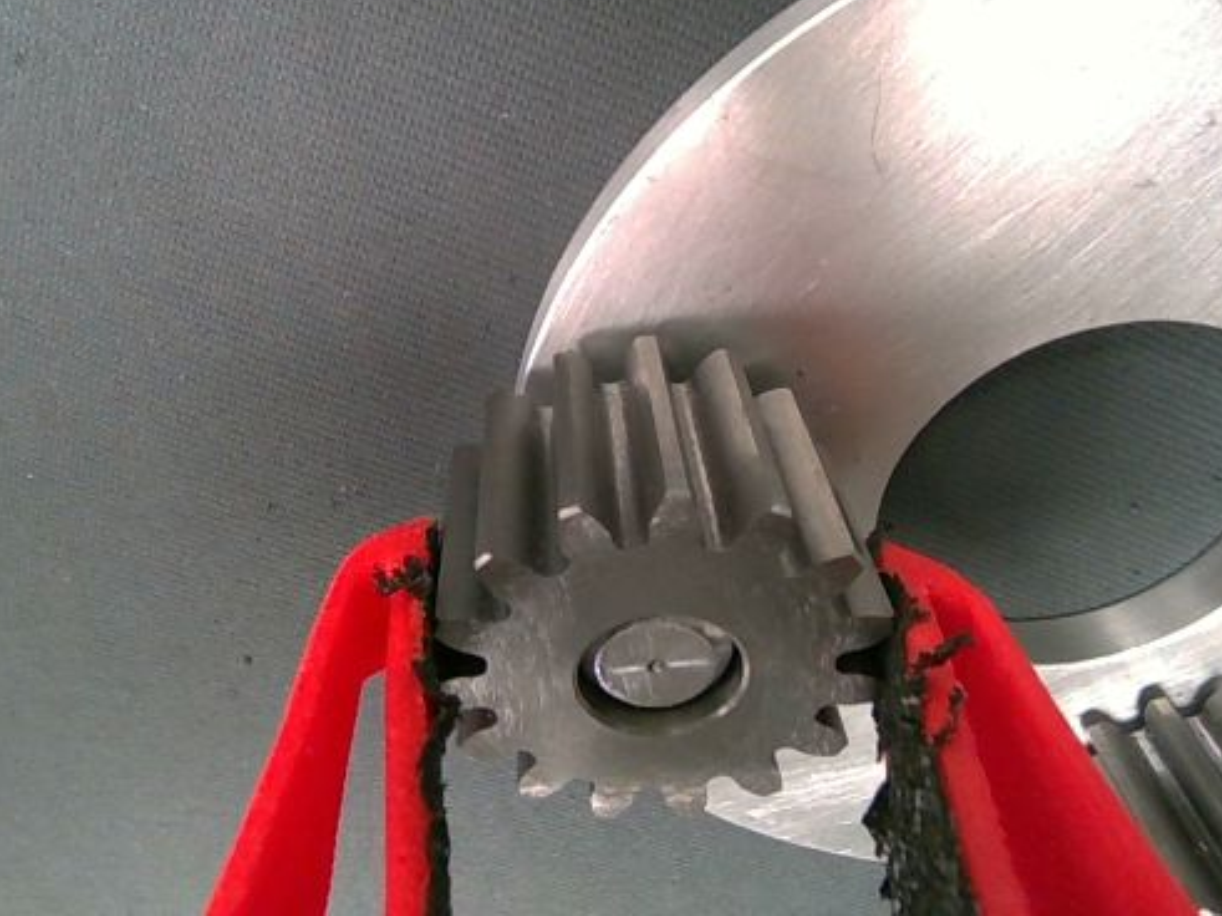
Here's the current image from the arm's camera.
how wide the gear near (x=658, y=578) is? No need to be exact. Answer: ~36 mm
